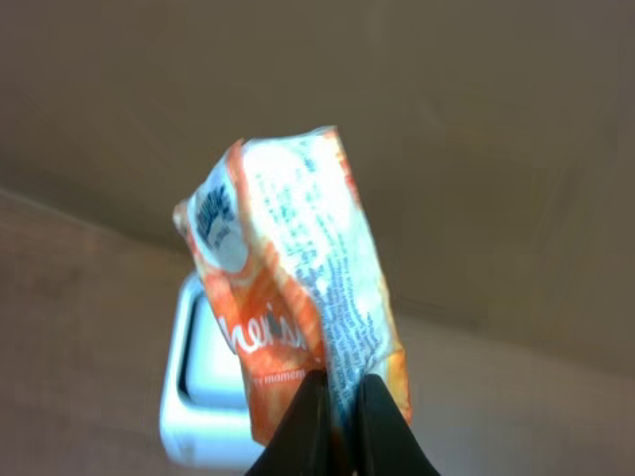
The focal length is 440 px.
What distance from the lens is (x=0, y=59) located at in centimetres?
33.4

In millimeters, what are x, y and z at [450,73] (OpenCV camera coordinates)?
(71, -88, 226)

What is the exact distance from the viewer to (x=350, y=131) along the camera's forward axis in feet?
0.916

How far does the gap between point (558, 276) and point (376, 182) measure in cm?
16.6

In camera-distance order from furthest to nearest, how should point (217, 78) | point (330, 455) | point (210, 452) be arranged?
point (210, 452) > point (217, 78) > point (330, 455)

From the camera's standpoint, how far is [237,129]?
31.1cm

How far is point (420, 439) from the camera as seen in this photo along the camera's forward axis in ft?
1.127

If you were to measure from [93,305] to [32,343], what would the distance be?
0.053 meters

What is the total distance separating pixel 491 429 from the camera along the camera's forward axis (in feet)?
1.141

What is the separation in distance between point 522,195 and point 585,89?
83mm

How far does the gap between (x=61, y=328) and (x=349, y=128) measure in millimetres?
308

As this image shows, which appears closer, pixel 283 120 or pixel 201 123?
pixel 283 120

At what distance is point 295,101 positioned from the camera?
0.275 metres

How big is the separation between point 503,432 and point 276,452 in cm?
35.1

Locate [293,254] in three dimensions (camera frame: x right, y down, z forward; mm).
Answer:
(-4, 3, 85)

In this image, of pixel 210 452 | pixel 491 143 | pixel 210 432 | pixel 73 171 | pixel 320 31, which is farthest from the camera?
pixel 73 171

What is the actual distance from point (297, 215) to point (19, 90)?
367 mm

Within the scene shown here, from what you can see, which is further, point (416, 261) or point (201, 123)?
point (416, 261)

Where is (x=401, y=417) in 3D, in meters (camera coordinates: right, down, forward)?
(0.014, 0.029, 0.070)

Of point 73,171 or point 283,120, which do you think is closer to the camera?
point 283,120

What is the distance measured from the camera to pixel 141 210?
17.65 inches

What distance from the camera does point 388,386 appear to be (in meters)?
0.088

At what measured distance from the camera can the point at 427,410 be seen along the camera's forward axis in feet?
1.169
